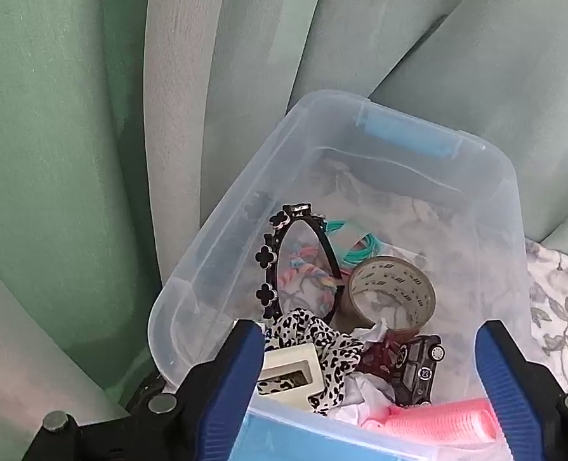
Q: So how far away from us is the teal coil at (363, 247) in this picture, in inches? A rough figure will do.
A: 15 in
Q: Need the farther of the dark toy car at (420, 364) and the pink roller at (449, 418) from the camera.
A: The dark toy car
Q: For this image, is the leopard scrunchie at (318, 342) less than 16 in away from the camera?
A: Yes
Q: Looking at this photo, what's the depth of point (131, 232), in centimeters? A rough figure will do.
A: 41 cm
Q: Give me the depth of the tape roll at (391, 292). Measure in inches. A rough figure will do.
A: 14 in
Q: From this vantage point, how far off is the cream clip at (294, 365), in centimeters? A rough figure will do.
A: 23 cm
